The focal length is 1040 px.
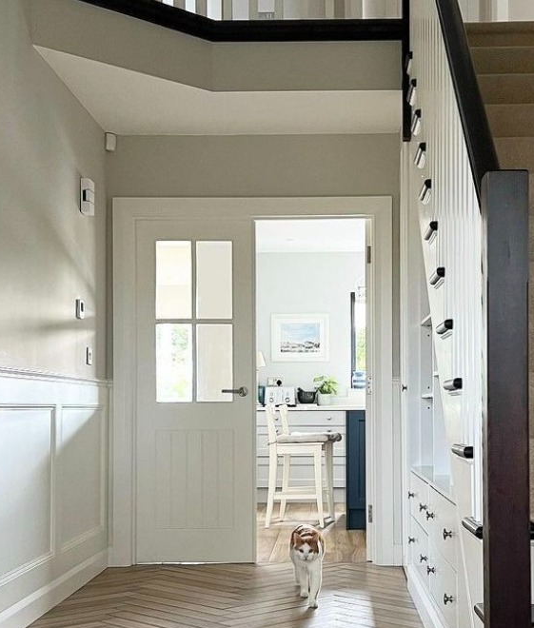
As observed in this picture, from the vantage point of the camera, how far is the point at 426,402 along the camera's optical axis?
4.51 m

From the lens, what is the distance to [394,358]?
539 cm

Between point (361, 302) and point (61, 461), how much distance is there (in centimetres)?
611

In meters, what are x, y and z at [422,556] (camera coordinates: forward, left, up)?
(4.04, -0.62, -0.96)

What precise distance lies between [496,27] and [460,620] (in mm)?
3218

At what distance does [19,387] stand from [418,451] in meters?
1.81

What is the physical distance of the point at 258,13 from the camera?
5.35m

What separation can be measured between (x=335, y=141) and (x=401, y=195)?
54 centimetres

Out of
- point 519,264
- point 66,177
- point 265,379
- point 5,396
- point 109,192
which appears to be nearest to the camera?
point 519,264

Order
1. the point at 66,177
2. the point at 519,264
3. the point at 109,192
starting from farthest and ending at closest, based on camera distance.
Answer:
the point at 109,192
the point at 66,177
the point at 519,264

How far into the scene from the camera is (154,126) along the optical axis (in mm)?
5406

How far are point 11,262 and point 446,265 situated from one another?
1722mm

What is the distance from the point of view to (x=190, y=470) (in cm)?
547

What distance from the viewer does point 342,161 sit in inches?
217

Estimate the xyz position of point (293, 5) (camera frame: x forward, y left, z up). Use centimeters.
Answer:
(551, -14, 160)

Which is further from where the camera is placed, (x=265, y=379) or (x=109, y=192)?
(x=265, y=379)

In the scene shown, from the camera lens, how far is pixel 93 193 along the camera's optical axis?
519 cm

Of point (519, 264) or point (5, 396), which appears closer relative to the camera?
point (519, 264)

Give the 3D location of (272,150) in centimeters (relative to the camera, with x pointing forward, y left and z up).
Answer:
(555, -3, 86)

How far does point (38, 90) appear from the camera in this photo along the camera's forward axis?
4264 millimetres

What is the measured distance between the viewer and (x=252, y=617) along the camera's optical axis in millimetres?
3987

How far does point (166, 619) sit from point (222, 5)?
8.76ft

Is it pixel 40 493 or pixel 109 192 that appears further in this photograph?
pixel 109 192
